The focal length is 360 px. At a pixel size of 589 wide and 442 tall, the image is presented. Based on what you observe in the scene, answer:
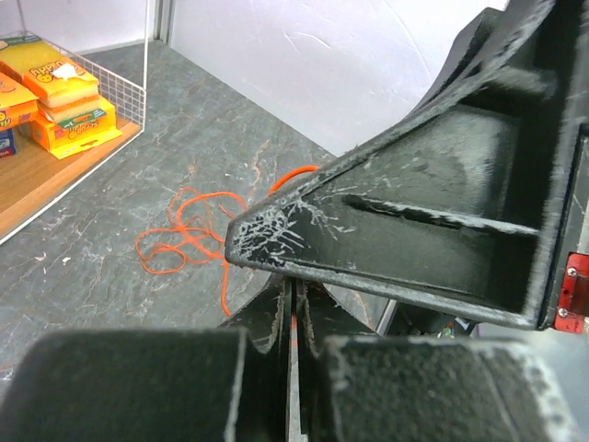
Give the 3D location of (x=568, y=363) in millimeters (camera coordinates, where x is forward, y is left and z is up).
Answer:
(584, -438, -231)

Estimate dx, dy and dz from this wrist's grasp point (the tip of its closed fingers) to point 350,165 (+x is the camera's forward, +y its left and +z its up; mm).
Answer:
(-49, -16, 35)

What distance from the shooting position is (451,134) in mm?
102

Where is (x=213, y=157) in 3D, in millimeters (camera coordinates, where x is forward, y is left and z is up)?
(609, 147, 108)

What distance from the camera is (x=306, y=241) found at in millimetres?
102

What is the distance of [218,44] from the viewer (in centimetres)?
79.0

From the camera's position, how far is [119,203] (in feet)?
1.577

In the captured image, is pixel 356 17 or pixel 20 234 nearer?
pixel 20 234

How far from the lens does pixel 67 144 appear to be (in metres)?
0.485

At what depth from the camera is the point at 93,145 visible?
0.514 metres

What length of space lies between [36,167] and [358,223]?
1.660 ft

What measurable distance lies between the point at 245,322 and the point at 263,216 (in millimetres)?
30

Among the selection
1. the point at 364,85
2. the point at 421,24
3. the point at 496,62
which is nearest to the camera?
the point at 496,62

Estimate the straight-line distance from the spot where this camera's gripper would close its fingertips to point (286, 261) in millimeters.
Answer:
49

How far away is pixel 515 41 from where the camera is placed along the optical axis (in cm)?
9.1

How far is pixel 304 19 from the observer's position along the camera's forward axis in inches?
26.86

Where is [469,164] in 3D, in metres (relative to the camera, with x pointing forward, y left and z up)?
(0.102, -0.048, 0.016)

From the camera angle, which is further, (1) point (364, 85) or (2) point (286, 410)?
(1) point (364, 85)

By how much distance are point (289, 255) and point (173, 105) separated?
25.61 inches

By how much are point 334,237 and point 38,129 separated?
0.512 metres

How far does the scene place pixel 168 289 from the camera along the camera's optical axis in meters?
0.427

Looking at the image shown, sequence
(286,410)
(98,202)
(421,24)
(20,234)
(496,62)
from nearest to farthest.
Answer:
1. (286,410)
2. (496,62)
3. (20,234)
4. (98,202)
5. (421,24)

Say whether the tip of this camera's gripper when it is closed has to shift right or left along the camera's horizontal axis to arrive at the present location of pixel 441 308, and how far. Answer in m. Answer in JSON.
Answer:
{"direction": "right", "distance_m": 0.039}

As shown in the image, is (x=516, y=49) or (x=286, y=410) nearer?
(x=286, y=410)

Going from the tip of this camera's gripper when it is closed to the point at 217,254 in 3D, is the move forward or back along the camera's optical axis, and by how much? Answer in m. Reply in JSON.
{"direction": "forward", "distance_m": 0.334}

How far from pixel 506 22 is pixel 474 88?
25mm

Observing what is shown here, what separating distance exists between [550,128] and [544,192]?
0.056 feet
